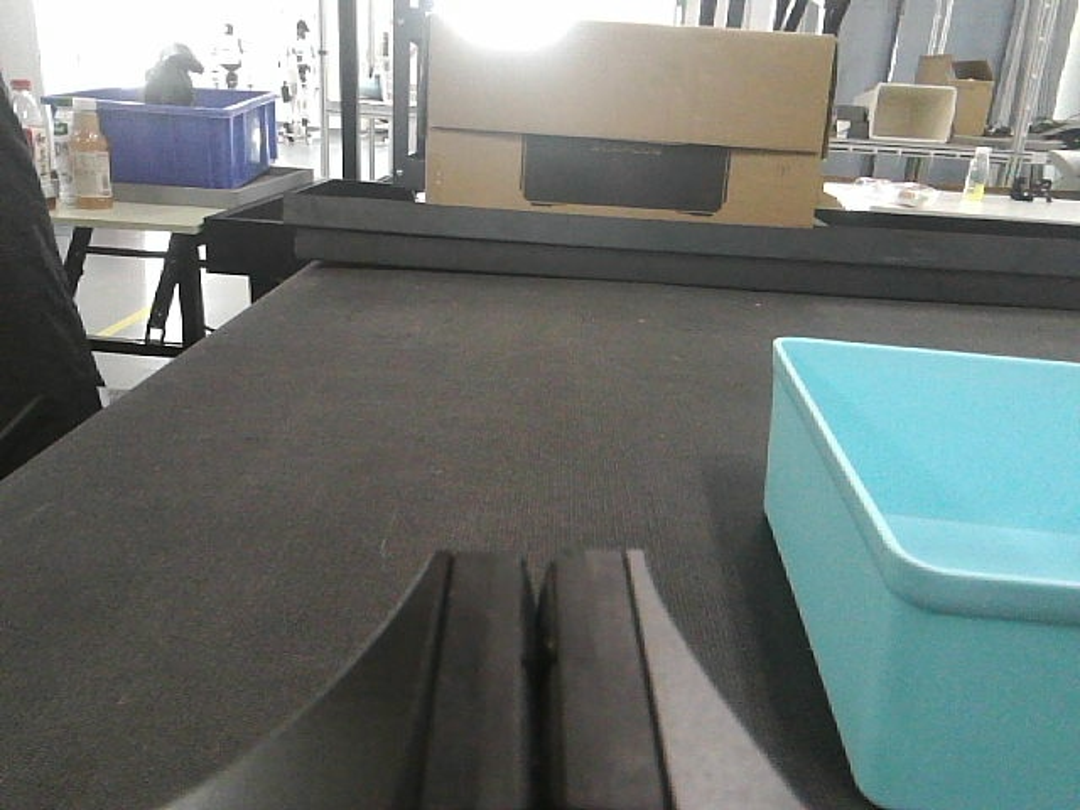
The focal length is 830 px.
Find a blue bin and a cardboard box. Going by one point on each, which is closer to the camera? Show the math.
Blue bin: pixel (220, 142), depth ≈ 142.0 cm
Cardboard box: pixel (625, 118), depth ≈ 98.2 cm
Depths: 98.2 < 142.0
Closer: cardboard box
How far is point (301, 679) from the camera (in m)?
0.336
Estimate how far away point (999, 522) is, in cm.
47.7
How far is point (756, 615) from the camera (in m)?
0.392
